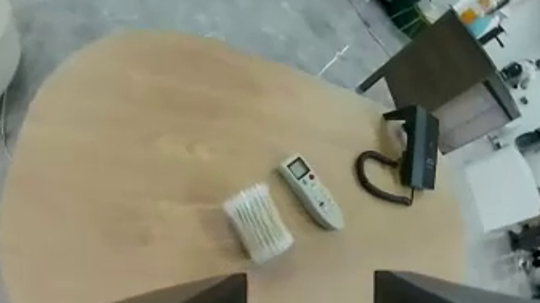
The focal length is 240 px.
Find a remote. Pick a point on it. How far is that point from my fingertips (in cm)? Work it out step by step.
Where the fingertips would meet: pixel (323, 266), depth: about 11.0 cm
Remote: pixel (311, 191), depth: about 32.8 cm
Forward = object depth - fingertip depth = 32.8 - 11.0 = 21.8 cm
Right of the fingertips: about -0.2 cm
Down from the fingertips: about -0.4 cm
Total distance = sqrt(forward^2 + right^2 + down^2) = sqrt(21.8^2 + (-0.2)^2 + (-0.4)^2) = 21.8 cm
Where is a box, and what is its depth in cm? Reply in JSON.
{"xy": [260, 222], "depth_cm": 24.2}
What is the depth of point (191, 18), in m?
0.960
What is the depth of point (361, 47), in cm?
194.9
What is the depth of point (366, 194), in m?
0.430
